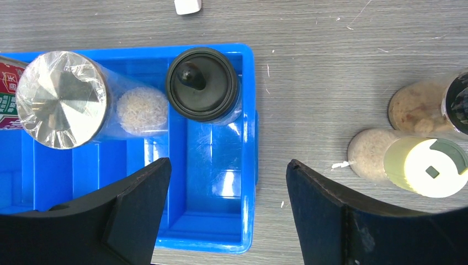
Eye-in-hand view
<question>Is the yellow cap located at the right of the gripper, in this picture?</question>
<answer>Yep.</answer>
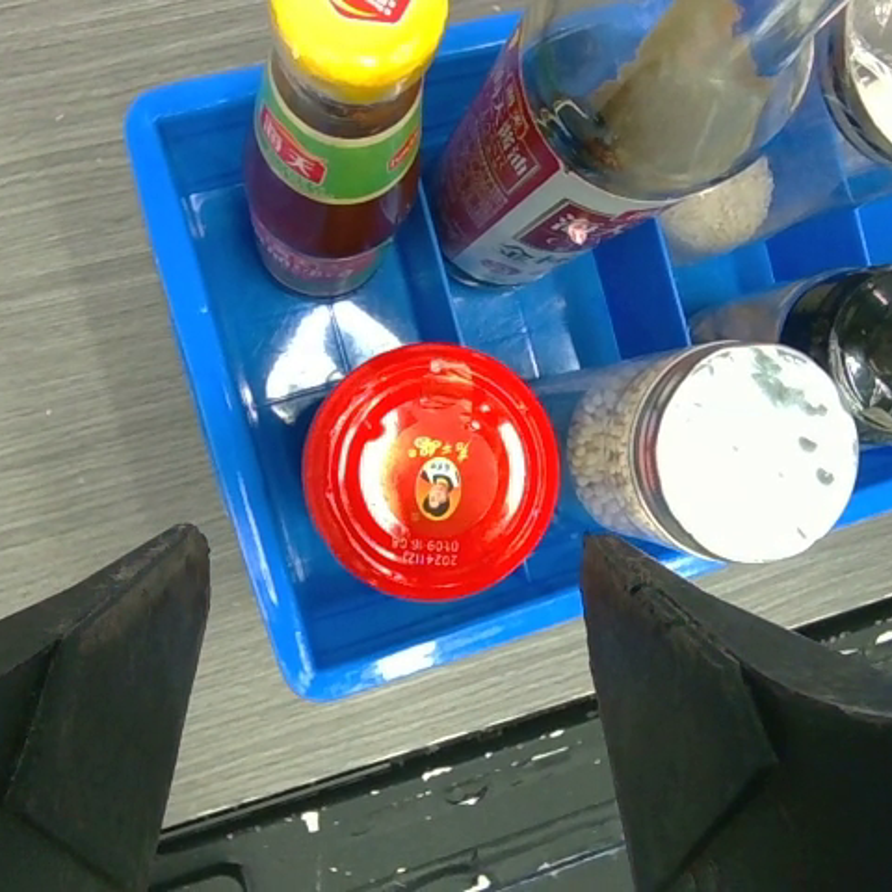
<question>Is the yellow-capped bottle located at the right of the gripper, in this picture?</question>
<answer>Nope.</answer>
